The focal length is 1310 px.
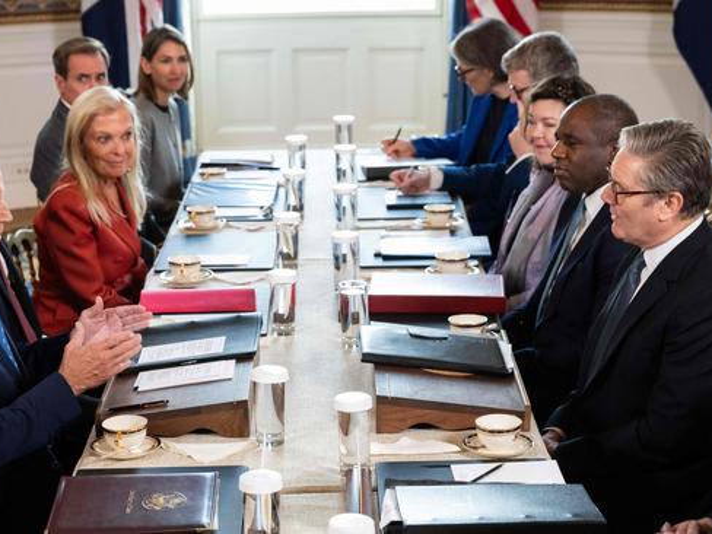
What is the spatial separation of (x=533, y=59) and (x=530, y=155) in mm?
394

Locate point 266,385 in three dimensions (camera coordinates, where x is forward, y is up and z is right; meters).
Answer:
(2.77, -0.25, -0.19)

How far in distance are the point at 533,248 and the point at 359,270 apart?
1.95 feet

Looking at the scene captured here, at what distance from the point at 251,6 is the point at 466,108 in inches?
69.5

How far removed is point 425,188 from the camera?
5458mm

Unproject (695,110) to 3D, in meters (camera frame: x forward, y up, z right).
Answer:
(8.43, 1.00, 2.15)

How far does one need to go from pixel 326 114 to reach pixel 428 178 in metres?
3.98

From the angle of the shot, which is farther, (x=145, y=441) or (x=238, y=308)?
(x=238, y=308)

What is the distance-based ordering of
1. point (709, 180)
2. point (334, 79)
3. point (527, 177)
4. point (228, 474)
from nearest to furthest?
1. point (228, 474)
2. point (709, 180)
3. point (527, 177)
4. point (334, 79)

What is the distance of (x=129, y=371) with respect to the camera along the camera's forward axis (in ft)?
10.3

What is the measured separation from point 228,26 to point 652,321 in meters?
6.37

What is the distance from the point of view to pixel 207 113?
9.29 meters

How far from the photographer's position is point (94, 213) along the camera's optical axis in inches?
171

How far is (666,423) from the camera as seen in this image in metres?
3.11

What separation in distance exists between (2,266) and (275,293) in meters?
0.81

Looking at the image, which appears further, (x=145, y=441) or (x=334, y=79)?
(x=334, y=79)

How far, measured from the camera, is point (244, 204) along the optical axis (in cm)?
520

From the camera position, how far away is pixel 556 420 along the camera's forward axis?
3524mm

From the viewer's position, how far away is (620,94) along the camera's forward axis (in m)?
8.53

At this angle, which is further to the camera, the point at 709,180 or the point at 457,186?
the point at 457,186

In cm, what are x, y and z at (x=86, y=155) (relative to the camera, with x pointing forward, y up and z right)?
(451, 38, -93)

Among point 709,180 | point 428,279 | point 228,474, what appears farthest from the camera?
point 428,279

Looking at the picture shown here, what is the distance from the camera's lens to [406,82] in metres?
9.27
